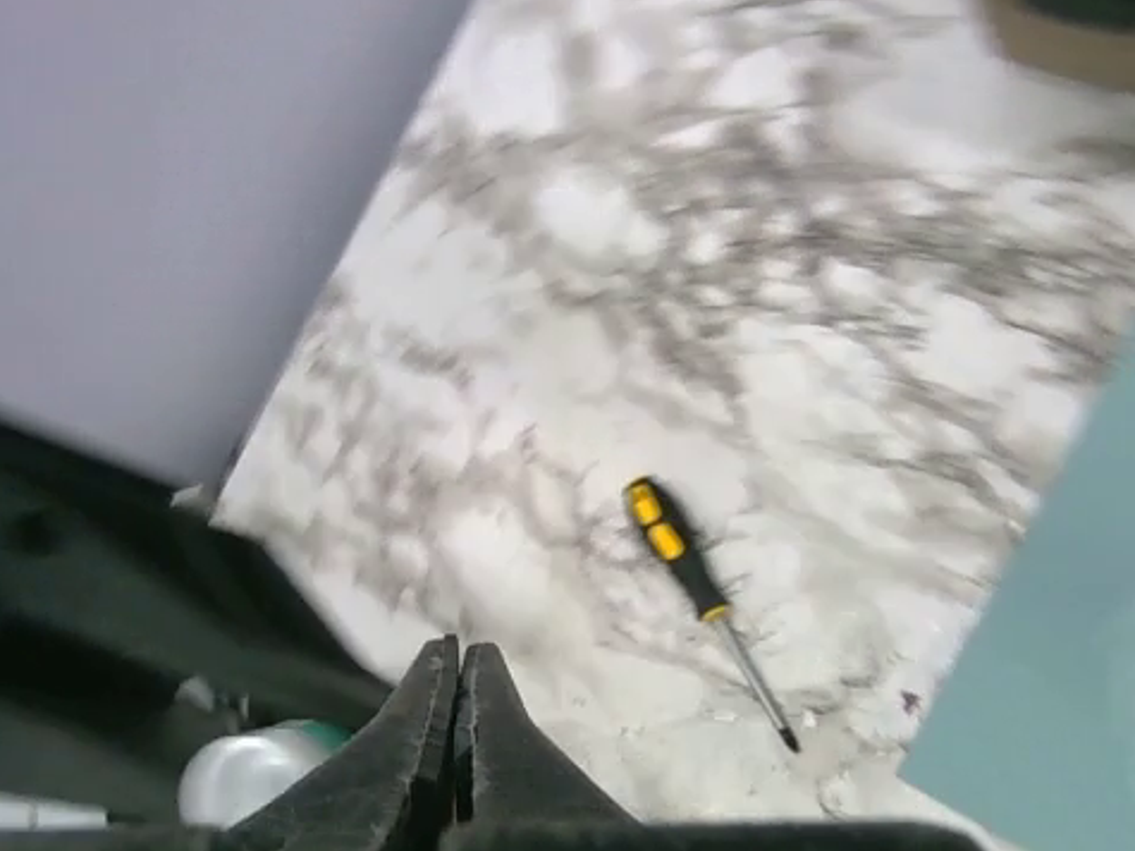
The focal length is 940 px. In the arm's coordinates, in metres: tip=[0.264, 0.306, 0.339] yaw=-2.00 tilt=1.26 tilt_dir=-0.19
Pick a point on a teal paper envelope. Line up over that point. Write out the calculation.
Teal paper envelope: at (1093, 727)
Going straight down, the gripper lands at: (947, 767)
Error right in the picture ≈ 0.056 m
Error up in the picture ≈ 0.011 m
Picture right, in the arm's axes = (cos(yaw), sin(yaw)) = (cos(-2.00), sin(-2.00)) = (-0.416, -0.909)
Picture up, in the arm's axes = (-sin(yaw), cos(yaw)) = (0.909, -0.416)
Move = error right × picture right + error up × picture up = 0.056 × (-0.416, -0.909) + 0.011 × (0.909, -0.416) = (-0.013, -0.055) m
Goal = tip + move = (0.264, 0.306) + (-0.013, -0.055) = (0.251, 0.251) m
Distance to move = √((-0.013)² + (-0.055)²) = 0.057 m
Lined up before moving (within 0.02 m)? 0.057 ≥ 0.02, so no
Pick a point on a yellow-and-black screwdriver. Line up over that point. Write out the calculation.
Yellow-and-black screwdriver: at (663, 522)
Going straight down, the gripper lands at: (947, 767)
Error right in the picture ≈ -0.111 m
Error up in the picture ≈ 0.127 m
Picture right, in the arm's axes = (cos(yaw), sin(yaw)) = (cos(-2.00), sin(-2.00)) = (-0.416, -0.909)
Picture up, in the arm's axes = (-sin(yaw), cos(yaw)) = (0.909, -0.416)
Move = error right × picture right + error up × picture up = -0.111 × (-0.416, -0.909) + 0.127 × (0.909, -0.416) = (0.162, 0.048) m
Goal = tip + move = (0.264, 0.306) + (0.162, 0.048) = (0.426, 0.354) m
Distance to move = √(0.162² + 0.048²) = 0.169 m
Lined up before moving (within 0.02 m)? 0.169 ≥ 0.02, so no
